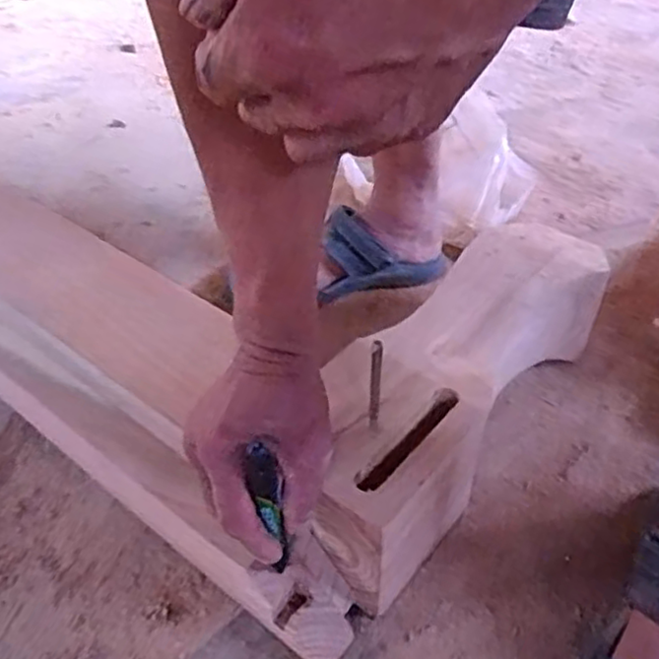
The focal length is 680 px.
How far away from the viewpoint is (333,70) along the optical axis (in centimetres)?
20.8

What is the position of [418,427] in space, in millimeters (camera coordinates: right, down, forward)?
(65, 72, 498)

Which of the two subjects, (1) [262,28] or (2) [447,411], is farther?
(2) [447,411]

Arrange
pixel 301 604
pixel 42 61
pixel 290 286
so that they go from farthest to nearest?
pixel 42 61
pixel 301 604
pixel 290 286

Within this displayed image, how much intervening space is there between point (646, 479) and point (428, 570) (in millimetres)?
216

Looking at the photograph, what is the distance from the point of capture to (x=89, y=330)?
68.4 centimetres

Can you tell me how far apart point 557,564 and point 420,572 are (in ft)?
0.35

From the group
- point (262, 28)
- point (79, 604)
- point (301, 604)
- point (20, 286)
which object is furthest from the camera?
point (20, 286)

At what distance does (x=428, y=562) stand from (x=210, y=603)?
6.91 inches

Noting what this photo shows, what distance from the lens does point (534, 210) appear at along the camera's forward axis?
3.166ft

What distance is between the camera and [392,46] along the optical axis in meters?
0.20

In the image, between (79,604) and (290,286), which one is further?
(79,604)

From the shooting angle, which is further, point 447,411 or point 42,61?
point 42,61

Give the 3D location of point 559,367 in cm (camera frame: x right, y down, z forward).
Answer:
(23.8, 4.0, 69.9)

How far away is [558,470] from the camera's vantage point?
602 mm

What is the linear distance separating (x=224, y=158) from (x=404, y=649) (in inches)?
14.26

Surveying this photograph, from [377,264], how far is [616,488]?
14.20 inches

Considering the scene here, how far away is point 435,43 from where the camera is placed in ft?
0.68

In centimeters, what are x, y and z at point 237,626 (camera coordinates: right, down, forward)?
(-6.8, 22.2, 50.7)

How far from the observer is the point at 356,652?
489 millimetres

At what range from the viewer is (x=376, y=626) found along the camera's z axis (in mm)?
503

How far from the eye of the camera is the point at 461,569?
0.53 metres

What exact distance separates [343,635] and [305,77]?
40.5 centimetres
